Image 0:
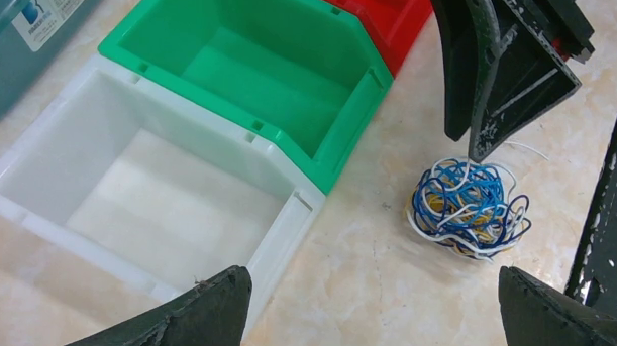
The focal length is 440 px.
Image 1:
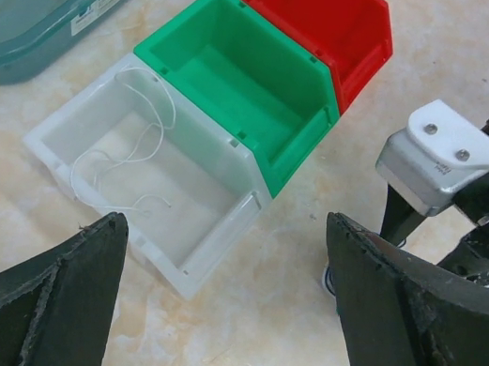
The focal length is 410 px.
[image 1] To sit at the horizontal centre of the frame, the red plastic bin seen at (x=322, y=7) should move left.
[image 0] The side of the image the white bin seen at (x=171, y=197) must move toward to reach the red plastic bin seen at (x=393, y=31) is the right.
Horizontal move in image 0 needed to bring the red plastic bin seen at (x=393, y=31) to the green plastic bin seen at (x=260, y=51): left.
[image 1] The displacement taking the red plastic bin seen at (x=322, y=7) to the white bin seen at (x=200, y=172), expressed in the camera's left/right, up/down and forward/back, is 139 millimetres left, 193 millimetres down and 66 millimetres back.
